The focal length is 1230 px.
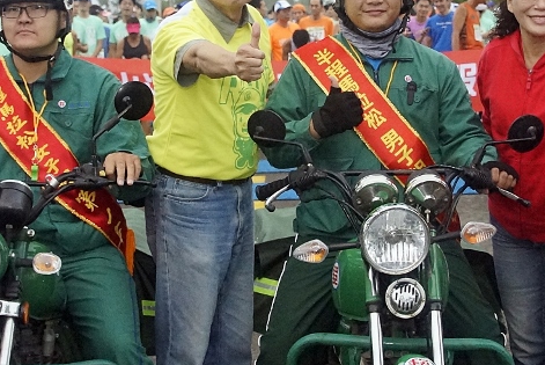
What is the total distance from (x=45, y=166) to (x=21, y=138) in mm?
122

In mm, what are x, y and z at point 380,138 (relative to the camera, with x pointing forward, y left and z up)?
(4035, -354, 145)

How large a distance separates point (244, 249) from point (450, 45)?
515 inches

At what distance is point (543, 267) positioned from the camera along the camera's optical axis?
164 inches

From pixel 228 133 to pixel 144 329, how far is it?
0.82 m

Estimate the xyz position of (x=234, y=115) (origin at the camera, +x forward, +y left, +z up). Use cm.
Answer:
(424, 13, 23)

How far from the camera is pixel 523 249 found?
414cm

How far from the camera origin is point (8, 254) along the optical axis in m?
3.47

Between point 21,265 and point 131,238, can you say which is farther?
point 131,238

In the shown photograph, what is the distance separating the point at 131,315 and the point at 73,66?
2.85 feet

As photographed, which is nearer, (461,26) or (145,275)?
(145,275)

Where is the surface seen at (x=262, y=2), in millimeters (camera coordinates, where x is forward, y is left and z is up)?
(14954, 124, 2172)

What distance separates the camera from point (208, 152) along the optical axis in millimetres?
4168

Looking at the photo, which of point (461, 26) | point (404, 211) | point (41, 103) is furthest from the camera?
point (461, 26)

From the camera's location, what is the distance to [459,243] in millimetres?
4336

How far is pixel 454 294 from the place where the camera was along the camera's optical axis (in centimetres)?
398

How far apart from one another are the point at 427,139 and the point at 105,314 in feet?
4.00

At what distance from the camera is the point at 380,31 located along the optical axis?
13.5 feet

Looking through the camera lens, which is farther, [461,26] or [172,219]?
[461,26]

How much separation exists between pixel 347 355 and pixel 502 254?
752 mm

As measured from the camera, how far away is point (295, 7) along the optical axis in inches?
833

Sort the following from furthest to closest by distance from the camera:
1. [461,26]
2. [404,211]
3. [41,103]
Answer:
[461,26]
[41,103]
[404,211]

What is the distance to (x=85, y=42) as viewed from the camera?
17906mm
